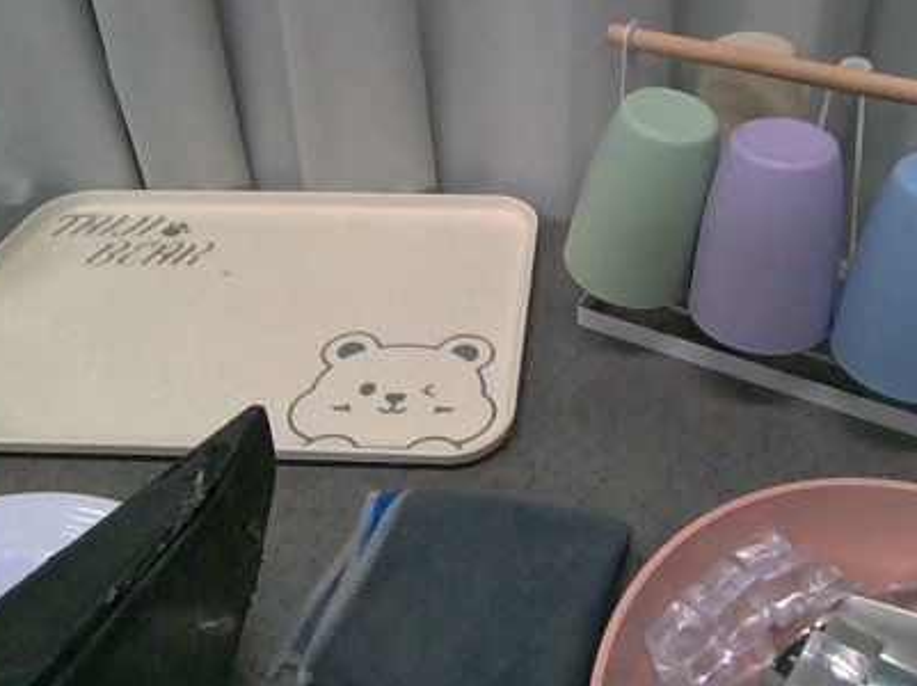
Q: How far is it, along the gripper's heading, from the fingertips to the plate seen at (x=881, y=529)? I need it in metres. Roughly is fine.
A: 0.16 m
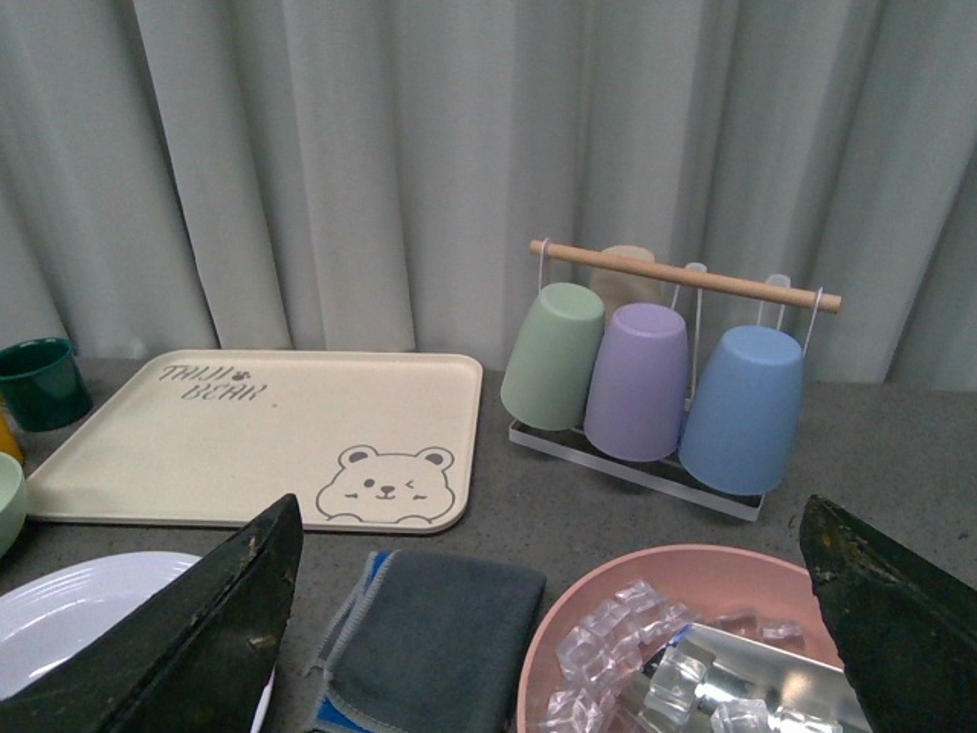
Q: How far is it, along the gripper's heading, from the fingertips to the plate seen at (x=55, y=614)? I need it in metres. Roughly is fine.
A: 0.18 m
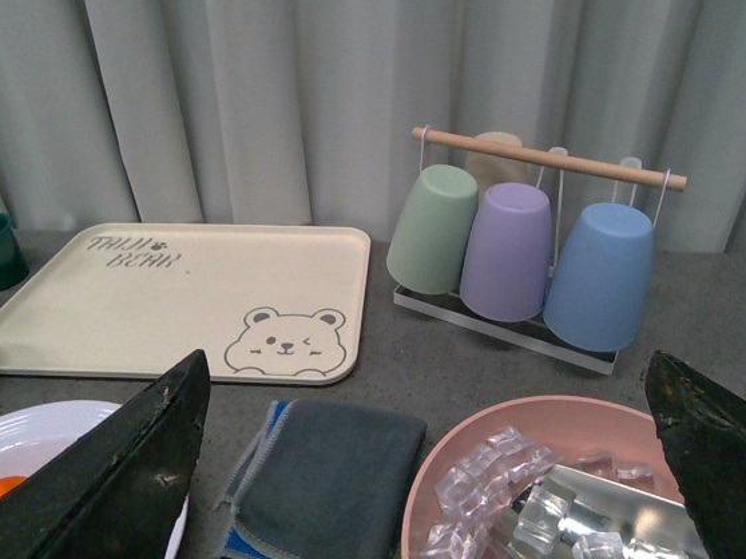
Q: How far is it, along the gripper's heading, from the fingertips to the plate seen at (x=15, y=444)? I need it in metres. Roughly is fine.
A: 0.19 m
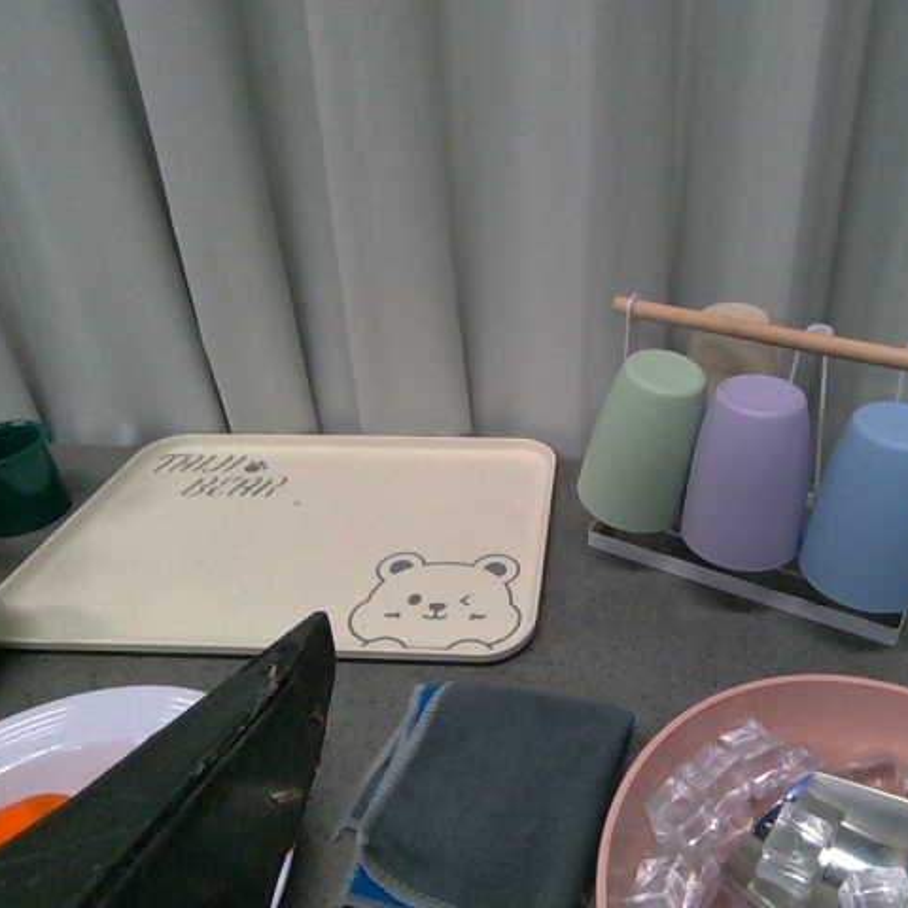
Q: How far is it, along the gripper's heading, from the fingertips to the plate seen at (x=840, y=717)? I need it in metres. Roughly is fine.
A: 0.16 m
